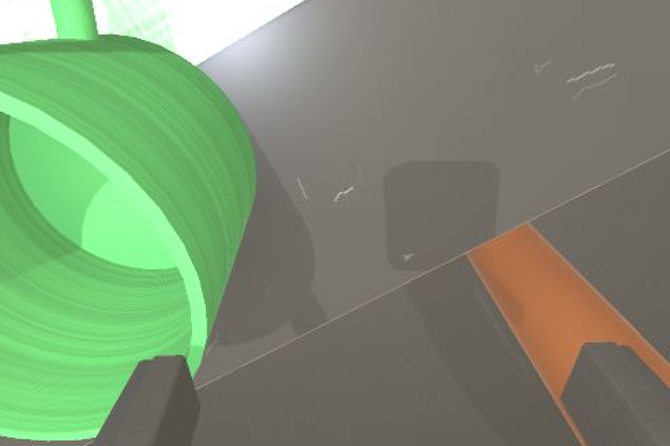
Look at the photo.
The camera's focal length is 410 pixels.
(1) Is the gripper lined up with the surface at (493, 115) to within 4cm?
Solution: no
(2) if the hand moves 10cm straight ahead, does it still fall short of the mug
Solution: no
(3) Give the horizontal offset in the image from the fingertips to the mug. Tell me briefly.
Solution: Best guess: 10.7cm left.
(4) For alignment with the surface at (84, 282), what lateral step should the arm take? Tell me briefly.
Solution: About 9.9cm left, I think.
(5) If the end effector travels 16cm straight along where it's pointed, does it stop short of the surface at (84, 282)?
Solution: no
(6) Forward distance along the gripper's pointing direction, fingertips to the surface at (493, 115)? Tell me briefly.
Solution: 8.8cm forward.
